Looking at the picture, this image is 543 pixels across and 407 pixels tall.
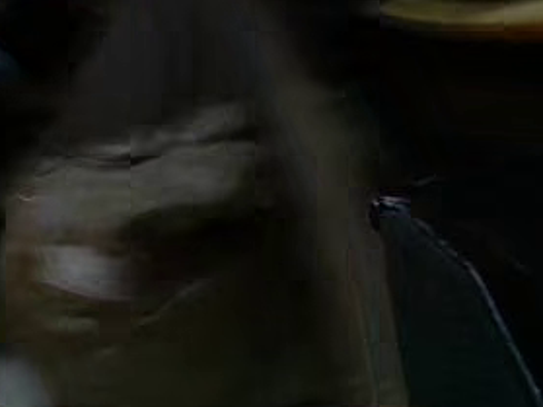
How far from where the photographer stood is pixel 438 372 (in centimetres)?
9.8

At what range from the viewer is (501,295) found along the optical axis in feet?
0.288

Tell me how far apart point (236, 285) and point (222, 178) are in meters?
0.127

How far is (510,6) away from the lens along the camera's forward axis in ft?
0.952

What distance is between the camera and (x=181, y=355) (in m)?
0.932

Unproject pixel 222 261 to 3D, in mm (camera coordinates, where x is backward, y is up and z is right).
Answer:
(-941, -65, -58)

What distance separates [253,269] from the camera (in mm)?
957

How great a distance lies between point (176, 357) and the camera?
3.054 feet

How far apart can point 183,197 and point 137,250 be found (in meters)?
0.082

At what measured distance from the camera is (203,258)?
0.934 meters

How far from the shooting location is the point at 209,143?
95.9 cm

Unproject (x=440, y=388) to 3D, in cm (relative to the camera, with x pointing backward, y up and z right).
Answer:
(-9.7, -2.1, 1.9)

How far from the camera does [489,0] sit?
312mm

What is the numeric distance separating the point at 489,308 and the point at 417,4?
261 millimetres

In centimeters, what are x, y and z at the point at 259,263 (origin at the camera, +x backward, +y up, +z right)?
(-95.9, -6.8, -1.6)
